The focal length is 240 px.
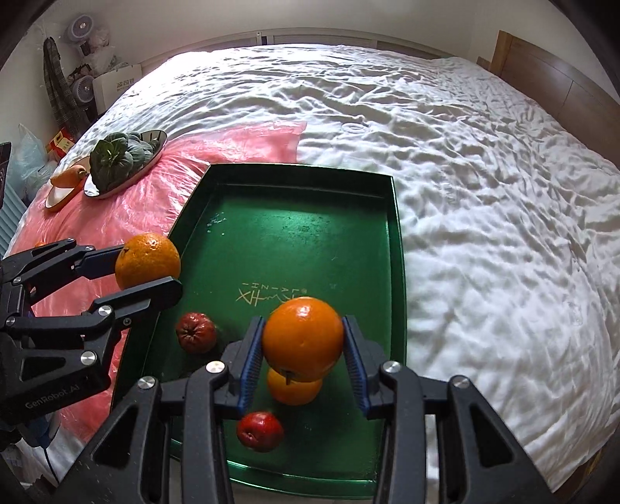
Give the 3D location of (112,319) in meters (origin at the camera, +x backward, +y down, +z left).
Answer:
(-0.081, 0.027, 0.088)

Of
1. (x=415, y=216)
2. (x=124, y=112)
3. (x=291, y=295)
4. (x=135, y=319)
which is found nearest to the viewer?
(x=135, y=319)

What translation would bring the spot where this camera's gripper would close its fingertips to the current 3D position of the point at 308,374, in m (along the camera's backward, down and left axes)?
(0.032, 0.014, -0.001)

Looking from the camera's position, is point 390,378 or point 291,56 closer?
point 390,378

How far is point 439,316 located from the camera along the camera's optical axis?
182mm

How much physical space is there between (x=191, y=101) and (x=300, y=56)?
541 mm

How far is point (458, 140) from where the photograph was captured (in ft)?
1.090

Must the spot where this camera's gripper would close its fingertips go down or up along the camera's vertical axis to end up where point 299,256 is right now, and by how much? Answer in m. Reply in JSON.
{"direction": "up", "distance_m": 0.040}

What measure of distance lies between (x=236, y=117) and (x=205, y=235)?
26.6 cm

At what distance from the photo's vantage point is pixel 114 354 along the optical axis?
0.161 metres

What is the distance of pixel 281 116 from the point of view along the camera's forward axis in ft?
1.209

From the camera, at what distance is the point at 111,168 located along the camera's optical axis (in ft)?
0.871

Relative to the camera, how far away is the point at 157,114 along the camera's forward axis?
0.421 meters

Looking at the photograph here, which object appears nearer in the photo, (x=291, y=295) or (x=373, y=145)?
(x=291, y=295)

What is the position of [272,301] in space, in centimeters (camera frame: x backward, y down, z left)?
(-20.3, 3.6, 2.6)

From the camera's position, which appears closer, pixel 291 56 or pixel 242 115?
pixel 242 115

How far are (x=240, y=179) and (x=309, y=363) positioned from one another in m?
0.248

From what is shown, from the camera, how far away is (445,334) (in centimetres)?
17.2

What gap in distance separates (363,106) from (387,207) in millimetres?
262

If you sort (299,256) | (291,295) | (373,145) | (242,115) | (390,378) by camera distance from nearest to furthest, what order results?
1. (390,378)
2. (291,295)
3. (299,256)
4. (373,145)
5. (242,115)

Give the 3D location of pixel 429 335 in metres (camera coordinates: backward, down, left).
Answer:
(-0.175, 0.064, -0.107)

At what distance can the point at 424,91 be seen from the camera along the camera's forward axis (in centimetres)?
49.4

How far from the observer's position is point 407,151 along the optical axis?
30.6 cm

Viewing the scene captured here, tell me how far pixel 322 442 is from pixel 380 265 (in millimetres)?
164

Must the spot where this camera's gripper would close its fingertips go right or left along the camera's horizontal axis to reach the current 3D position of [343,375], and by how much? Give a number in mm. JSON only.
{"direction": "right", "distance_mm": 31}

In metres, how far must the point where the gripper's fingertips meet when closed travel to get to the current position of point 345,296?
0.084

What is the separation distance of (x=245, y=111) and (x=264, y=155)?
176 millimetres
